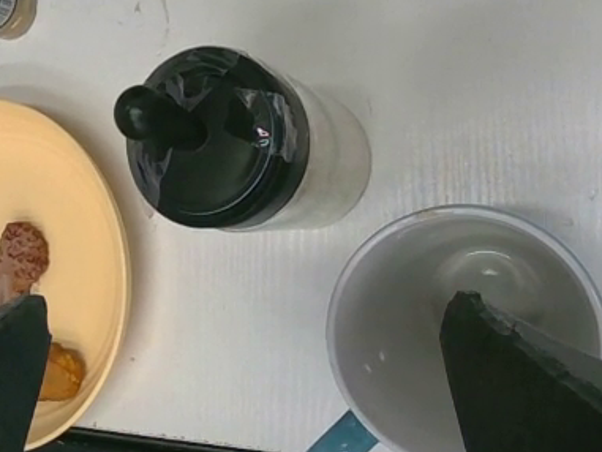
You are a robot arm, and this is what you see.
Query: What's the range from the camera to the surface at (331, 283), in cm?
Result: 33.1 cm
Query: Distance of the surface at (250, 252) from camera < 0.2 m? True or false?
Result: false
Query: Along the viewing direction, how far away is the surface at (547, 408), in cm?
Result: 10.0 cm
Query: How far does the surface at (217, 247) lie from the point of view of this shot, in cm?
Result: 35.1 cm
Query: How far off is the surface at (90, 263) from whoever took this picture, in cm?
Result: 37.0 cm
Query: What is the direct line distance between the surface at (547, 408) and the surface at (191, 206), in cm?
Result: 14.9 cm
